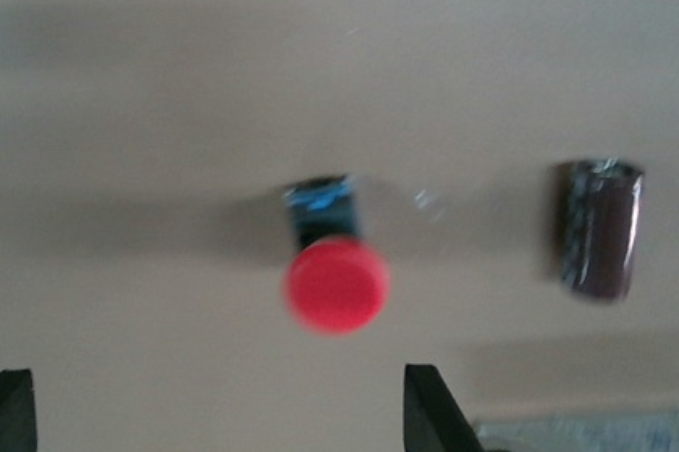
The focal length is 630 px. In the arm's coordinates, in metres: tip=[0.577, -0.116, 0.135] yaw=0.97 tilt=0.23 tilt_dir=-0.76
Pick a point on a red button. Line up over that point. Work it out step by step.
Red button: pixel (337, 284)
Going straight down, the gripper lands at: (250, 182)
Gap right in the picture ≈ 0.036 m
Gap up in the picture ≈ -0.012 m
Picture right, in the arm's axes = (cos(yaw), sin(yaw)) = (cos(0.97), sin(0.97)) = (0.565, 0.825)
Picture up, in the arm's axes = (-sin(yaw), cos(yaw)) = (-0.825, 0.565)
Move = gap right * picture right + gap up * picture up = 0.036 * (0.565, 0.825) + (-0.012) * (-0.825, 0.565) = (0.030, 0.023) m
Target = tip + move = (0.577, -0.116) + (0.030, 0.023) = (0.607, -0.093) m
Distance to move = sqrt(0.030^2 + 0.023^2) = 0.038 m
Already lined up (within 0.02 m)? 0.038 >= 0.02, so no
